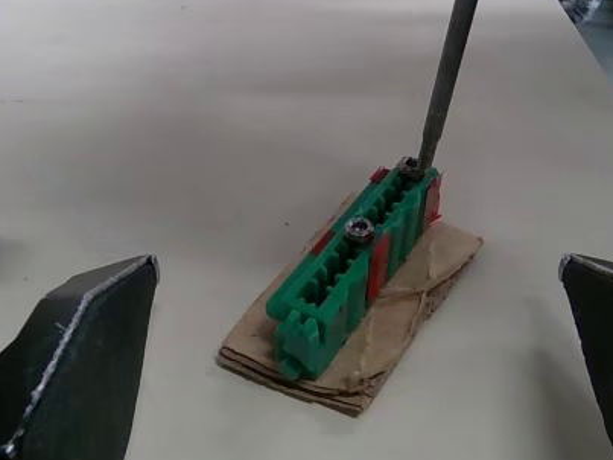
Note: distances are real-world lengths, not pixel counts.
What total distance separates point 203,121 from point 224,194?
3.0 cm

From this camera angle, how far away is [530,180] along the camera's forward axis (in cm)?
13.5

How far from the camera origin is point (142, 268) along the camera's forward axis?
93 mm

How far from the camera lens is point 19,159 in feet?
0.458

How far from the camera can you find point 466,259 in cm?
11.5

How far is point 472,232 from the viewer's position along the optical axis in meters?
0.124

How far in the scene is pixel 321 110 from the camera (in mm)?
156

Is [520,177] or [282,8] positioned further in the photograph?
[282,8]

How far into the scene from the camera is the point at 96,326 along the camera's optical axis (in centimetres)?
7.4

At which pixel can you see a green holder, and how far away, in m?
(355, 265), 0.100 m

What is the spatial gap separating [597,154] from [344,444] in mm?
97

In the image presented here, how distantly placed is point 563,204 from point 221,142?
3.13 inches

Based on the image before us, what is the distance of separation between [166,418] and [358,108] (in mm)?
95

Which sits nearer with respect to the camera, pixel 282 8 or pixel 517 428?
pixel 517 428

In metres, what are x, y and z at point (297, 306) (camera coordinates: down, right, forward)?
(0.012, -0.001, 0.093)

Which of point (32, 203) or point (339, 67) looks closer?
point (32, 203)

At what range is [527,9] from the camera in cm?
20.5

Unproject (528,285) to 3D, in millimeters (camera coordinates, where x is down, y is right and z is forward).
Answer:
(10, 42, 112)
